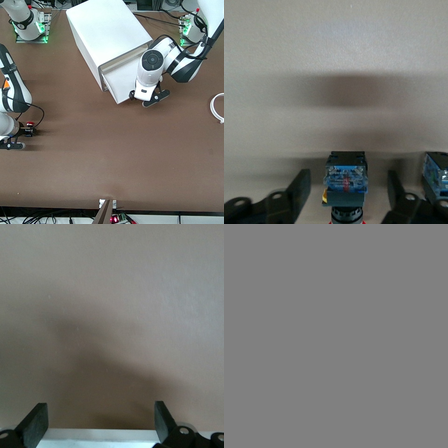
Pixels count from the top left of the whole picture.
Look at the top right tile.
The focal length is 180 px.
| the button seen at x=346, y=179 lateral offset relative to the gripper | 0.2 cm to the left |
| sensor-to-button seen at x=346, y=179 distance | 14.7 cm |
